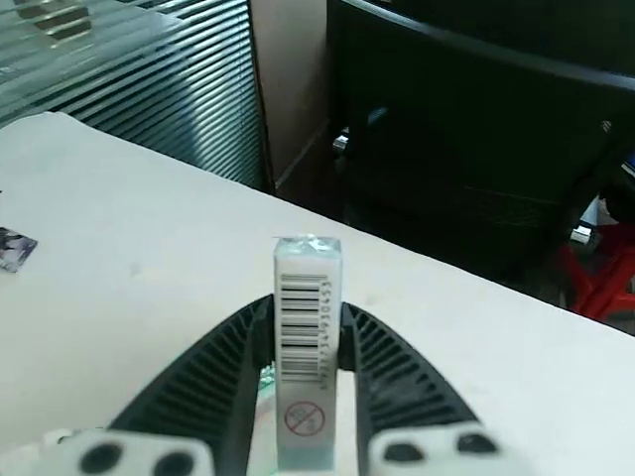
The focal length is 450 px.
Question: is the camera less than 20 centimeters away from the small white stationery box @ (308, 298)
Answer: Yes

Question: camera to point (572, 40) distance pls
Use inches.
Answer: Maybe 24.6 inches.

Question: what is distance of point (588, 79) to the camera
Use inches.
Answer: 21.5 inches from the camera.

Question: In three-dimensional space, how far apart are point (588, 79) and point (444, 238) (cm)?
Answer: They're about 37.9 centimeters apart.

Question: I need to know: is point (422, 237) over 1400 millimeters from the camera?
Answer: No

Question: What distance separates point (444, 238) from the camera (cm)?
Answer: About 85.9 centimeters.

